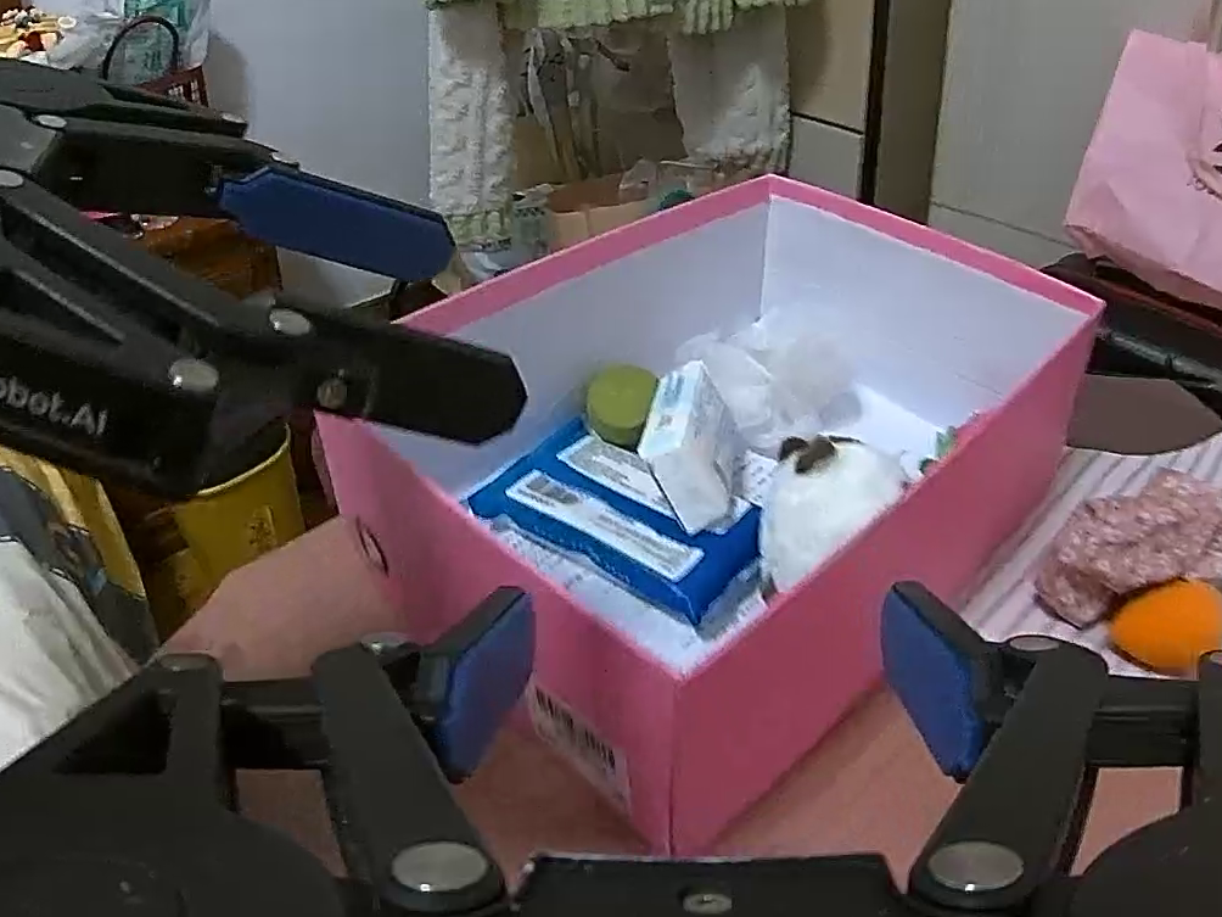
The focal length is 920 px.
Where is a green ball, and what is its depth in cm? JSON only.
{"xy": [621, 400], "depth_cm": 42.9}
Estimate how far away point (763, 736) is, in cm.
27.3
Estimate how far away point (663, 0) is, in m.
1.103
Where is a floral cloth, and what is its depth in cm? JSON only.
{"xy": [1144, 534], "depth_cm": 33.0}
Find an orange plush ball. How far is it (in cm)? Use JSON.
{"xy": [1169, 619], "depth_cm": 33.5}
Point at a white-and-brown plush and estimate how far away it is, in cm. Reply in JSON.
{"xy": [834, 503], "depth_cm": 33.6}
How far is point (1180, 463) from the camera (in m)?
0.482
